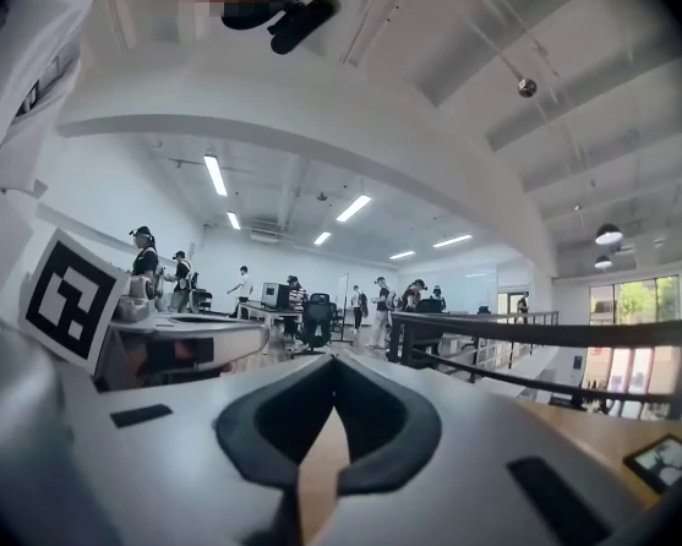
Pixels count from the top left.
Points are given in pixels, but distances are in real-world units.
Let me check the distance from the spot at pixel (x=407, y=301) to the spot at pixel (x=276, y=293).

2.40m.

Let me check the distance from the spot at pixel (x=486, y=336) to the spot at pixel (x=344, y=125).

1.71m.

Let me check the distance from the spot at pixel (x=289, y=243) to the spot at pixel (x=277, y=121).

4.79m.

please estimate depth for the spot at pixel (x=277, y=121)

1.06m.

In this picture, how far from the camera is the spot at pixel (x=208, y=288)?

5.00m.

